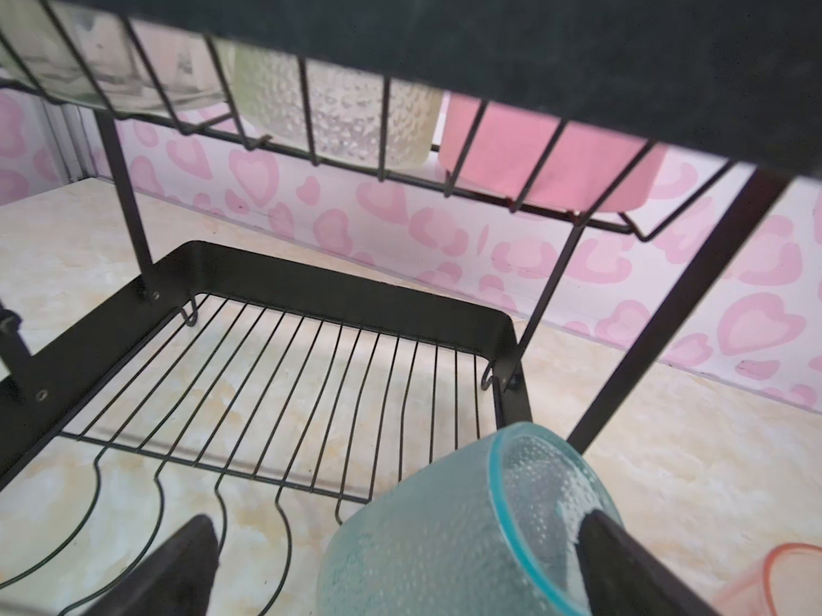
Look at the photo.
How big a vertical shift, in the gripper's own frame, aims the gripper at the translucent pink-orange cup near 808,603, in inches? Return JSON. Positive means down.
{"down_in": 3.5}
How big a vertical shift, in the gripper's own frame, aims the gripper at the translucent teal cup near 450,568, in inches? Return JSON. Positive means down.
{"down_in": 1.1}
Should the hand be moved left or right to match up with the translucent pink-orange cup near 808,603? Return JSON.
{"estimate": "right"}
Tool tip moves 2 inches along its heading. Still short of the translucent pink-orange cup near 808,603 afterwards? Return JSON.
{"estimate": false}
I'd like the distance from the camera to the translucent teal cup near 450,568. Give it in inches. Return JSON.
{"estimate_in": 4.5}
